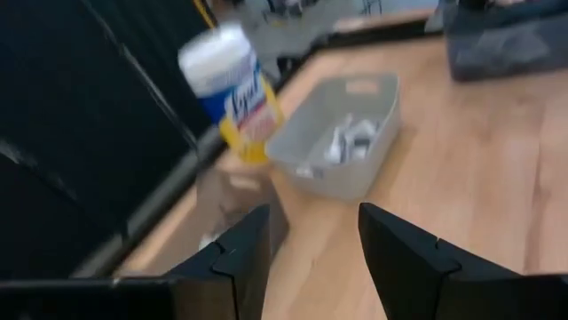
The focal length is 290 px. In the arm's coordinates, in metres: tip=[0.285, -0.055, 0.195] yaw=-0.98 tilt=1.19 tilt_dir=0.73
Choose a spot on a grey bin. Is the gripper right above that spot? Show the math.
Grey bin: at (361, 96)
Spot straight below the gripper: below the image
Offset right in the image ~ 0.053 m
Offset up in the image ~ 0.351 m
Image right, in the arm's axes = (cos(yaw), sin(yaw)) = (cos(-0.98), sin(-0.98)) = (0.557, -0.830)
Image up, in the arm's axes = (-sin(yaw), cos(yaw)) = (0.830, 0.557)
Move = offset right * image right + offset up * image up = 0.053 * (0.557, -0.830) + 0.351 * (0.830, 0.557) = (0.321, 0.152) m
New position = tip + move = (0.285, -0.055) + (0.321, 0.152) = (0.606, 0.097) m
Distance to move = sqrt(0.321**2 + 0.152**2) = 0.355 m
Lined up (within 0.02 m)? 0.355 >= 0.02, so no
